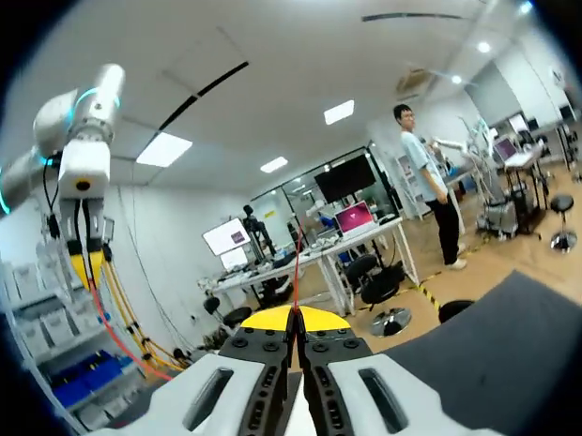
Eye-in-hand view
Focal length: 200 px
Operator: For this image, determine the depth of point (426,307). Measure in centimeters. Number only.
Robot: 126.2
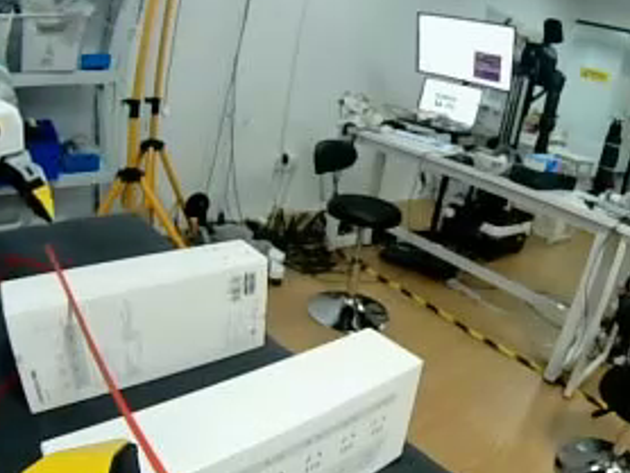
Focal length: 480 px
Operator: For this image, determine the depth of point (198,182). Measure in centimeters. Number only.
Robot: 278.4
